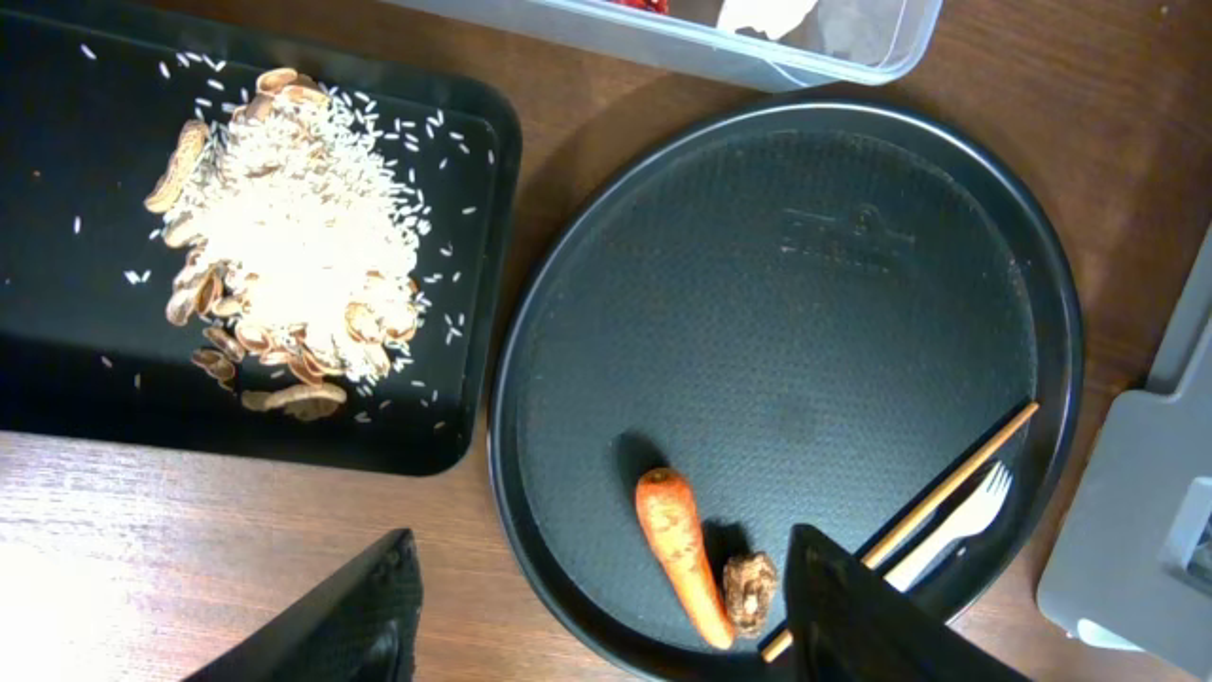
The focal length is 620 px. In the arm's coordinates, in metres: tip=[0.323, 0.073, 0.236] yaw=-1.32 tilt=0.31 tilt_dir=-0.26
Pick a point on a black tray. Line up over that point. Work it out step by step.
Black tray: at (798, 313)
Spot straight below the gripper: (535, 323)
Offset right in the picture ≈ 0.150 m
Offset up in the picture ≈ 0.003 m
Picture right, in the arm's axes = (cos(yaw), sin(yaw)) = (cos(-1.32), sin(-1.32)) = (0.248, -0.969)
Picture up, in the arm's axes = (-sin(yaw), cos(yaw)) = (0.969, 0.248)
Move = offset right · picture right + offset up · picture up = 0.150 · (0.248, -0.969) + 0.003 · (0.969, 0.248) = (0.040, -0.145) m
Goal = tip + move = (0.323, 0.073) + (0.040, -0.145) = (0.363, -0.072) m
Length of the move = √(0.040² + (-0.145)²) = 0.150 m
Already lined up (within 0.02 m)? 0.150 ≥ 0.02, so no
